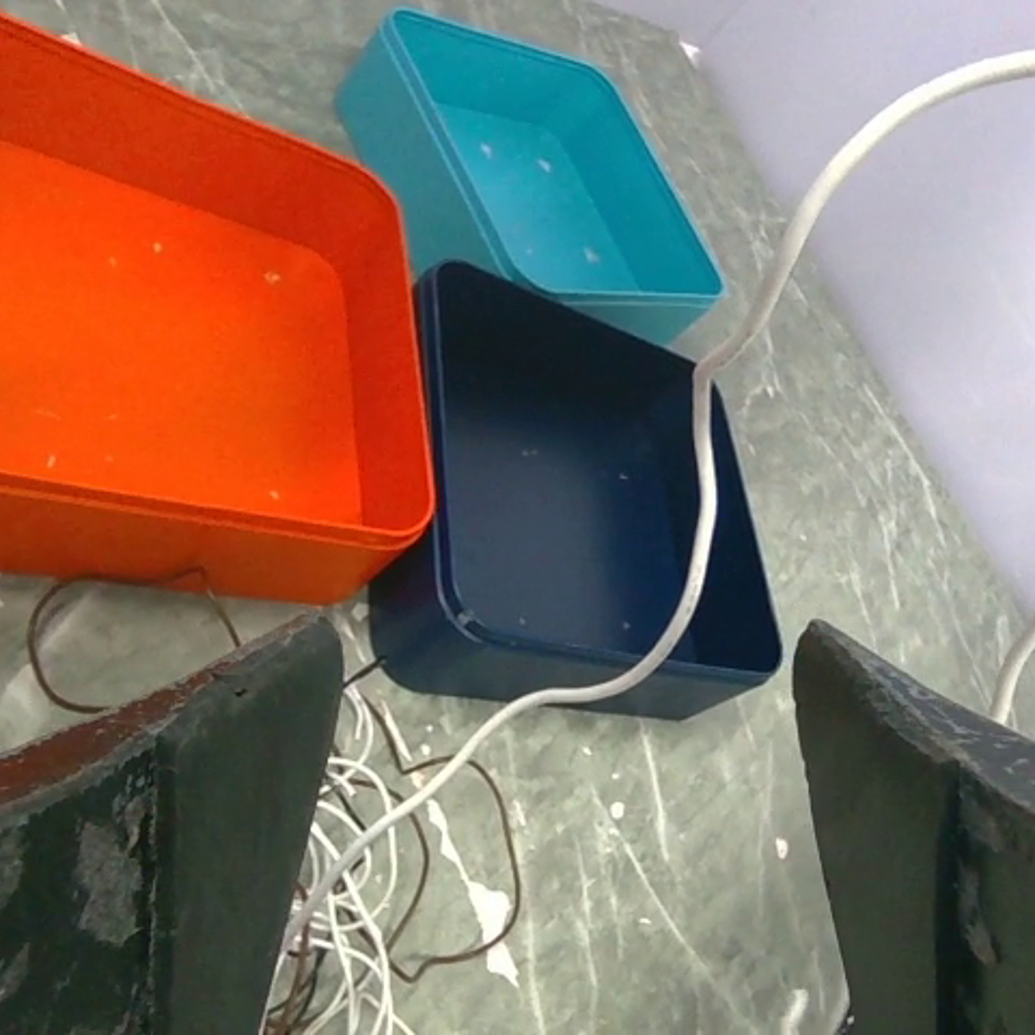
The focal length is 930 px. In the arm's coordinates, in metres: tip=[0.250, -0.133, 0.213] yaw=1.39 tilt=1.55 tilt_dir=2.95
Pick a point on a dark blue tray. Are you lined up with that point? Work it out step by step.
Dark blue tray: at (525, 604)
Going straight down, the gripper lands at: (152, 901)
Offset right in the image ≈ 0.120 m
Offset up in the image ≈ 0.153 m
Image right, in the arm's axes = (cos(yaw), sin(yaw)) = (cos(1.39), sin(1.39)) = (0.180, 0.984)
Image up, in the arm's axes = (-sin(yaw), cos(yaw)) = (-0.984, 0.180)
Move = offset right × image right + offset up × image up = 0.120 × (0.180, 0.984) + 0.153 × (-0.984, 0.180) = (-0.129, 0.146) m
Target = tip + move = (0.250, -0.133) + (-0.129, 0.146) = (0.121, 0.013) m
Distance to move = √((-0.129)² + 0.146²) = 0.195 m
Lined up (within 0.02 m)? 0.195 ≥ 0.02, so no
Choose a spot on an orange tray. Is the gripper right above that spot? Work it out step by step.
Orange tray: at (111, 397)
Going straight down, the gripper lands at: (152, 901)
Offset right in the image ≈ -0.068 m
Offset up in the image ≈ 0.165 m
Image right, in the arm's axes = (cos(yaw), sin(yaw)) = (cos(1.39), sin(1.39)) = (0.180, 0.984)
Image up, in the arm's axes = (-sin(yaw), cos(yaw)) = (-0.984, 0.180)
Move = offset right × image right + offset up × image up = -0.068 × (0.180, 0.984) + 0.165 × (-0.984, 0.180) = (-0.175, -0.037) m
Target = tip + move = (0.250, -0.133) + (-0.175, -0.037) = (0.075, -0.170) m
Distance to move = √((-0.175)² + (-0.037)²) = 0.179 m
Lined up (within 0.02 m)? 0.179 ≥ 0.02, so no
